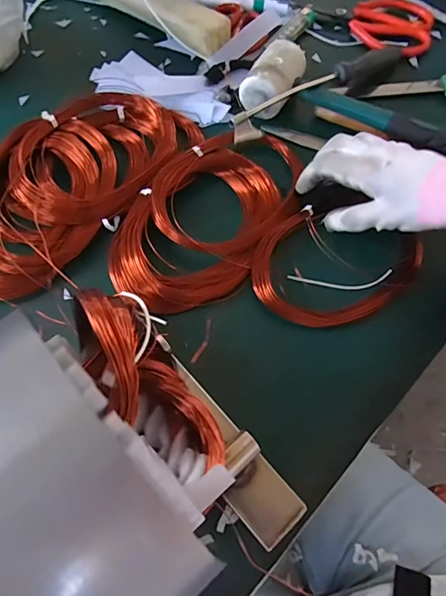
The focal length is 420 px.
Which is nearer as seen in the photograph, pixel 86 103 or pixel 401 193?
pixel 401 193

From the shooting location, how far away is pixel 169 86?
1.443 ft

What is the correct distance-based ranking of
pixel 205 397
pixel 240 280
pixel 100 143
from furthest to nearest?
pixel 100 143 → pixel 240 280 → pixel 205 397

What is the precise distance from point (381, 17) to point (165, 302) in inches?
16.69

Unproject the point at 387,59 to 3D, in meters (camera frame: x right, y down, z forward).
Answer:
(0.178, -0.259, 0.458)

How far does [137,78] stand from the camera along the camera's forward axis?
0.441 metres

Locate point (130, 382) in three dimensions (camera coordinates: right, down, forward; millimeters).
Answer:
(-39, 36, 180)

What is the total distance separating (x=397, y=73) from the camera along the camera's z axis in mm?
476

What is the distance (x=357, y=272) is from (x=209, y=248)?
132mm

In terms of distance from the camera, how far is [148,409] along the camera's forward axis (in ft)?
0.871

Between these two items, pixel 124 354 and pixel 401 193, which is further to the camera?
pixel 401 193

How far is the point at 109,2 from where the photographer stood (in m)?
0.489

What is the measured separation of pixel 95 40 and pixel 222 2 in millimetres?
154

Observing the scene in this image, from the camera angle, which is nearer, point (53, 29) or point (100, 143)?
point (100, 143)

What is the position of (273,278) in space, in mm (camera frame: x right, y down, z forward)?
(43, -17, 365)

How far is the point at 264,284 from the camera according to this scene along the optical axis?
35.8 centimetres

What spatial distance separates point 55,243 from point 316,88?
0.295 meters

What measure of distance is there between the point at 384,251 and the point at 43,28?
464mm

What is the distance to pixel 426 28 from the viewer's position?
0.489 m

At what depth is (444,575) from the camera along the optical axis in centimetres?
40.9

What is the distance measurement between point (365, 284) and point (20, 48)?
1.504 feet

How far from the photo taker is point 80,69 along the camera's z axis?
18.71 inches

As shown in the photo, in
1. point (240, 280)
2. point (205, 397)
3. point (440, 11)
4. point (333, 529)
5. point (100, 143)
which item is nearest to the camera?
point (205, 397)
